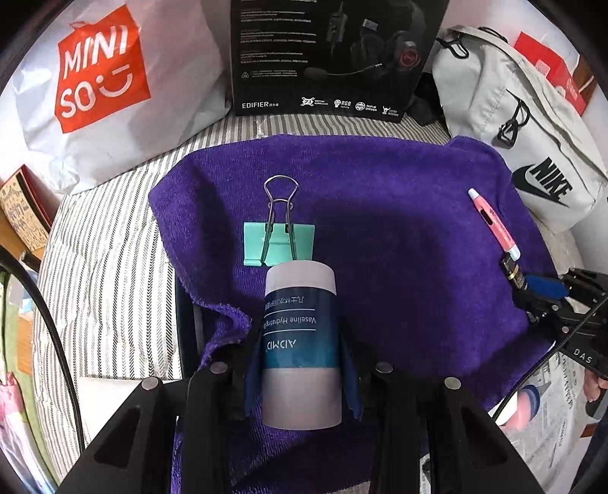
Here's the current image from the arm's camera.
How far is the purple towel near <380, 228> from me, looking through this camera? 16.1 centimeters
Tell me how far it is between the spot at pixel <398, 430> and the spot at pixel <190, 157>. 17.7 centimeters
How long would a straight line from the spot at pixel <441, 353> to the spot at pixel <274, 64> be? 28.1 centimeters
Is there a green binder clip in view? Yes
